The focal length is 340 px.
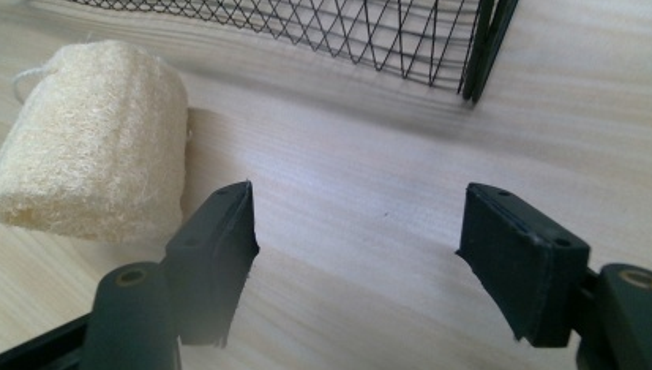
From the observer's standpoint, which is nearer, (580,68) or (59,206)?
(59,206)

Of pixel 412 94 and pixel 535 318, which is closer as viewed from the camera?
pixel 535 318

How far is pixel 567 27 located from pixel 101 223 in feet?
0.703

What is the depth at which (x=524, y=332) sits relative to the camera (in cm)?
7.5

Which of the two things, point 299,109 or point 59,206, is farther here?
point 299,109

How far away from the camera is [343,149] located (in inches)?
6.34

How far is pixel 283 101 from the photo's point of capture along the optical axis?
179 mm

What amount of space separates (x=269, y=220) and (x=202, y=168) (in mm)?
49

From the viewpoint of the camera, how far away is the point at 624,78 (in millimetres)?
140

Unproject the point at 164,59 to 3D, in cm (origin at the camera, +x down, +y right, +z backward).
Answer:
(-7.9, -10.1, -21.4)

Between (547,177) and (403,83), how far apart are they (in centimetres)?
7.5

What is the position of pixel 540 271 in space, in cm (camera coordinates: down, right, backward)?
(1.7, 4.3, -6.8)

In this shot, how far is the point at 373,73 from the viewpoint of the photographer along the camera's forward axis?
171 mm

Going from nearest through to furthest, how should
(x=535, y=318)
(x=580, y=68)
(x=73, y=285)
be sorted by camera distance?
(x=535, y=318) → (x=580, y=68) → (x=73, y=285)

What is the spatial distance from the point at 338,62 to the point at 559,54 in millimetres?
101

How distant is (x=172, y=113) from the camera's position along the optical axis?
0.515 ft

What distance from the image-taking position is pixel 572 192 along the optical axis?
0.428ft

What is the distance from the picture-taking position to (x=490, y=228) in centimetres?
8.6

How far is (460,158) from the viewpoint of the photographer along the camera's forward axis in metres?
0.146

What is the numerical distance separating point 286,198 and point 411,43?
0.099 metres

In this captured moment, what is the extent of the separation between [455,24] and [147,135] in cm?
15.1

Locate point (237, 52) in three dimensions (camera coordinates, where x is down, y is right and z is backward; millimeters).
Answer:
(-77, -52, -200)

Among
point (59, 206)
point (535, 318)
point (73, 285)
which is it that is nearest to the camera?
point (535, 318)
